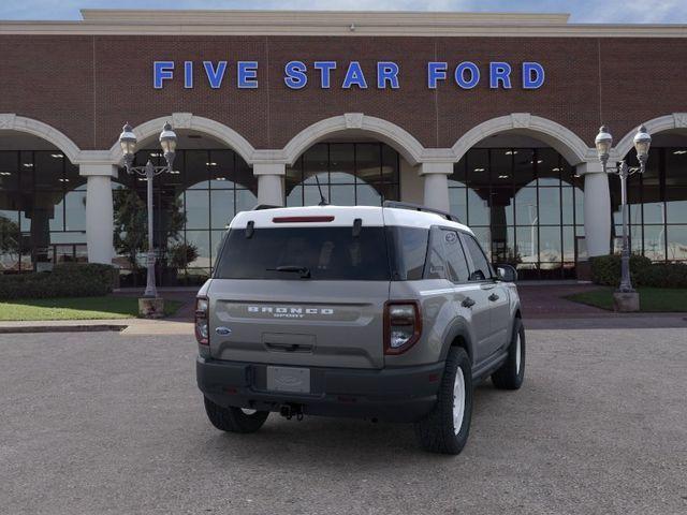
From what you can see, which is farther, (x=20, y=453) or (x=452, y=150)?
(x=452, y=150)

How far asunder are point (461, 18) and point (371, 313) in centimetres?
2966

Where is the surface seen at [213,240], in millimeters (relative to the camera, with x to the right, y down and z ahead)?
(-6391, -815, 28984)

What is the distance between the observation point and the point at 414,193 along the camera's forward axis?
28.7 m

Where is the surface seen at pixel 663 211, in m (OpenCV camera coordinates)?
(16.98, -2.42, 31.34)

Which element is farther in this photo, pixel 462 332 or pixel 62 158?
pixel 62 158

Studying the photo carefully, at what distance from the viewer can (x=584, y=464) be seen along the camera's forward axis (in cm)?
461

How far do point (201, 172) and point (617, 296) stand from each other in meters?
20.0

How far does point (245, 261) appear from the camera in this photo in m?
4.88

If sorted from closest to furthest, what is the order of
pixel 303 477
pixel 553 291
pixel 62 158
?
1. pixel 303 477
2. pixel 553 291
3. pixel 62 158

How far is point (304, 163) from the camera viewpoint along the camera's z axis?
29.1m

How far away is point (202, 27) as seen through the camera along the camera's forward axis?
77.8 ft

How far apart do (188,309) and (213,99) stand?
9.64 metres

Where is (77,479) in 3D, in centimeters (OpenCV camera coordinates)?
(-196, 164, 438)

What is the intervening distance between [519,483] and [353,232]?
2.18 metres

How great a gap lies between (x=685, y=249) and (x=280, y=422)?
31.4 meters

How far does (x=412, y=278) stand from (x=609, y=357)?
6519mm

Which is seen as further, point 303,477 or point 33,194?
point 33,194

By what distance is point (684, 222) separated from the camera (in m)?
31.3

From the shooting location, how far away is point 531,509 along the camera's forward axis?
377cm

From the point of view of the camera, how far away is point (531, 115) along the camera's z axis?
24.3m

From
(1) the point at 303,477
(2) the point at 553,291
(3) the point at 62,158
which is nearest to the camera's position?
(1) the point at 303,477

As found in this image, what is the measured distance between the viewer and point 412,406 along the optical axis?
14.2 ft
